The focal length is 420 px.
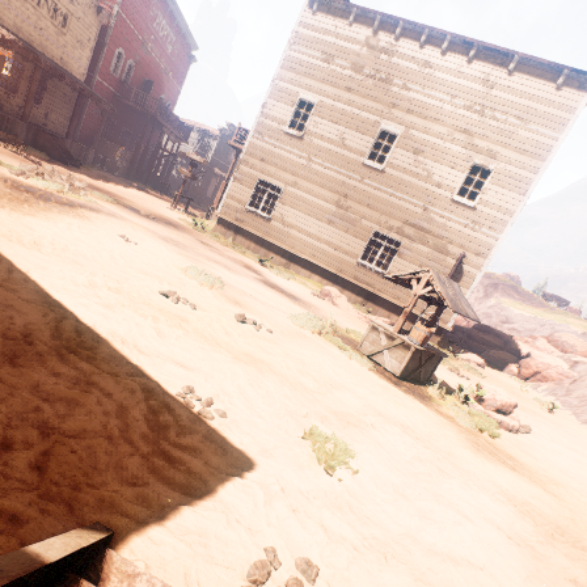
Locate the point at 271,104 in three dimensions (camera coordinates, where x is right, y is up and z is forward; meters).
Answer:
(-1.10, 8.64, 20.22)

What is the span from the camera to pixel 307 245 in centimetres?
1975

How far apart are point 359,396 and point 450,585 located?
11.3 ft

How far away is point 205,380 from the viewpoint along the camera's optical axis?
4295 mm

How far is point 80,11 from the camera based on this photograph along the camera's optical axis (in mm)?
22398

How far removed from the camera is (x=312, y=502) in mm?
3154

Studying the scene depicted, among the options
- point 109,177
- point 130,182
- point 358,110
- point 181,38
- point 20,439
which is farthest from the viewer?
point 181,38

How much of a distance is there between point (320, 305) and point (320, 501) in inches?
438

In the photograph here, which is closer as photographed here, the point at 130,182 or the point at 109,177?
the point at 109,177

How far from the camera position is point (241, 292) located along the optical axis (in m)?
9.68

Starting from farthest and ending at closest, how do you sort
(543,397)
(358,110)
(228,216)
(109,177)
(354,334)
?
1. (109,177)
2. (228,216)
3. (358,110)
4. (543,397)
5. (354,334)

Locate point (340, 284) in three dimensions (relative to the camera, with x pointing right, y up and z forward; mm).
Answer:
(2040, 304, 19443)

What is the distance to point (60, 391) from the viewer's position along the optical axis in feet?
9.80

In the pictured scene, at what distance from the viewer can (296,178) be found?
65.3ft

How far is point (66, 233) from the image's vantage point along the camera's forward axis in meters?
7.51

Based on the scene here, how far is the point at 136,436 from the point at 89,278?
354 centimetres

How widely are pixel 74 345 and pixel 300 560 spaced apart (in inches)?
107

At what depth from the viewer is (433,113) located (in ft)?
60.0

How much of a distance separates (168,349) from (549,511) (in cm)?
529

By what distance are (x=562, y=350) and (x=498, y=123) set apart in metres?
13.4

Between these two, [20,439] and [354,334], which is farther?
[354,334]

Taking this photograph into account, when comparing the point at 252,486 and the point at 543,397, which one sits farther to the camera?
the point at 543,397

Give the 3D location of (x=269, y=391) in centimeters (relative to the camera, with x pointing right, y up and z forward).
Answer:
(-30, -117, 487)
